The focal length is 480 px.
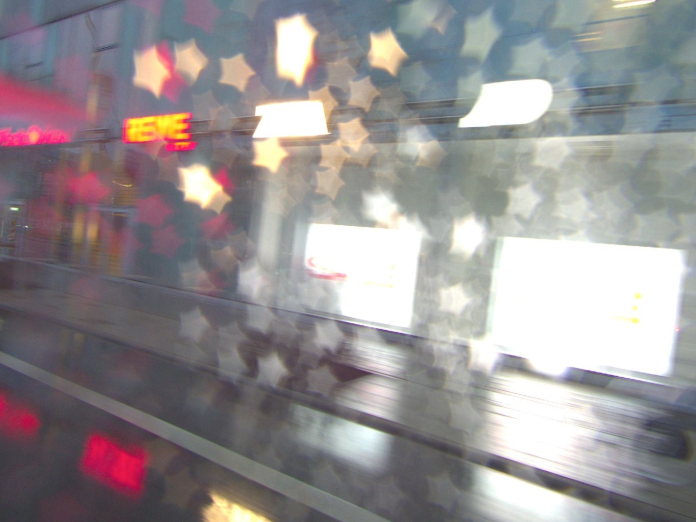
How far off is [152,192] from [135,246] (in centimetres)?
178

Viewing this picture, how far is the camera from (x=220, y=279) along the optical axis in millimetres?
17769

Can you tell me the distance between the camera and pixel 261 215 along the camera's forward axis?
12470 millimetres

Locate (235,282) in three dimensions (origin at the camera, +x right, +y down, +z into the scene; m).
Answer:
(-4.41, 0.83, 18.34)

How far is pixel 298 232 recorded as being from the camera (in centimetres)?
1311

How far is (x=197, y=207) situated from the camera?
13.5 metres

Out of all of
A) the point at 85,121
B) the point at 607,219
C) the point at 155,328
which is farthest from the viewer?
the point at 85,121

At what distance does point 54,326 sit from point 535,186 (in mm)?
9429

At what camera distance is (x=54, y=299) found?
9.68 meters

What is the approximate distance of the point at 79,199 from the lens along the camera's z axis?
54.7 ft

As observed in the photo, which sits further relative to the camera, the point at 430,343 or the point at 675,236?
the point at 430,343

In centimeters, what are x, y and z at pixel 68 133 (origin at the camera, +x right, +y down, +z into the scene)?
(-1000, -438, 1674)

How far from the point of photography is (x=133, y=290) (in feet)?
44.6

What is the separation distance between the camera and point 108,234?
613 inches

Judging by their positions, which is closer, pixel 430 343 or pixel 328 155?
pixel 328 155

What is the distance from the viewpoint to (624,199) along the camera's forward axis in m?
8.14

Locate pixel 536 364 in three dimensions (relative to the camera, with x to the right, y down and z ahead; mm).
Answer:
(3380, 1805, 8648)

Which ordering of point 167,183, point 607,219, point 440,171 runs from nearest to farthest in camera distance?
point 440,171, point 607,219, point 167,183

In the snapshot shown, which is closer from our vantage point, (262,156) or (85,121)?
(262,156)

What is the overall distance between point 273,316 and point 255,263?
1617 millimetres

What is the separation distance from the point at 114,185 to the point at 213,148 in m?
4.81

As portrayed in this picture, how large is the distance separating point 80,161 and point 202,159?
6.36 metres

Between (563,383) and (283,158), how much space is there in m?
8.40
